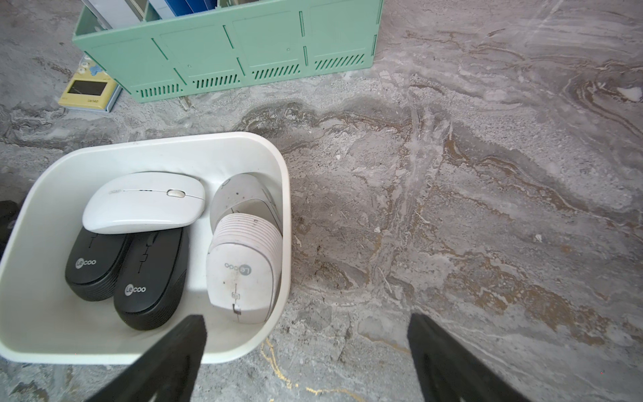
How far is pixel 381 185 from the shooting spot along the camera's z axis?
0.791 ft

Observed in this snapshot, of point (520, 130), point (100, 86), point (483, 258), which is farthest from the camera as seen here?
point (100, 86)

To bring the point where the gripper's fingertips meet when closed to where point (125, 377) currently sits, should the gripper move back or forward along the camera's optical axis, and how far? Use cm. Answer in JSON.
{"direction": "back", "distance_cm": 3.3}

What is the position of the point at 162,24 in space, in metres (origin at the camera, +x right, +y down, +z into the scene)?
(-0.149, -0.165, 0.229)

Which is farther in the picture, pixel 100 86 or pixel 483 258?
pixel 100 86

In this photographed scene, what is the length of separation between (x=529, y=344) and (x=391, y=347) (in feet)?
0.36

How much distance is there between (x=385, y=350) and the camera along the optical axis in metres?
0.19

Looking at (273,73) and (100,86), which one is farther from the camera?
(100,86)

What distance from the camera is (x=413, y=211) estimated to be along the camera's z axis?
228 mm

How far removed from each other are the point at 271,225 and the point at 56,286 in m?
0.22

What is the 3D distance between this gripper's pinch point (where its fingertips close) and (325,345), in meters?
0.13

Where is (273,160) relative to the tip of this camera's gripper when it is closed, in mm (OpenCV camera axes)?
(-31, -81, 99)

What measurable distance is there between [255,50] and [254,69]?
2.5 cm

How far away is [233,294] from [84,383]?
184 millimetres

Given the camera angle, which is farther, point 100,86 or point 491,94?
point 100,86

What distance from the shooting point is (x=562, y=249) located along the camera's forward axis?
0.20 meters

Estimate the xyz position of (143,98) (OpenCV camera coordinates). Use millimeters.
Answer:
(-231, -129, 316)

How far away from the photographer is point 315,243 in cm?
23.0

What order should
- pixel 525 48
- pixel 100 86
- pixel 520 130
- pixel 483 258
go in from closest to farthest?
pixel 483 258, pixel 520 130, pixel 525 48, pixel 100 86

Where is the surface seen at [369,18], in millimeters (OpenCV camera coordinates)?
(65, -176, 237)

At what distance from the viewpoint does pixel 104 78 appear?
32.6cm

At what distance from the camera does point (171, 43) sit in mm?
247

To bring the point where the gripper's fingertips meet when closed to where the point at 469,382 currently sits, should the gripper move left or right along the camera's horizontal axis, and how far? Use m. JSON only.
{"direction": "right", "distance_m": 0.043}

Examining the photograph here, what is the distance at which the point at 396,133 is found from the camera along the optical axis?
0.846 ft

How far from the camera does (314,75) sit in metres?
0.29

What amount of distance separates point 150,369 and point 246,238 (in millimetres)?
103

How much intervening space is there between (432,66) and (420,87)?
0.04m
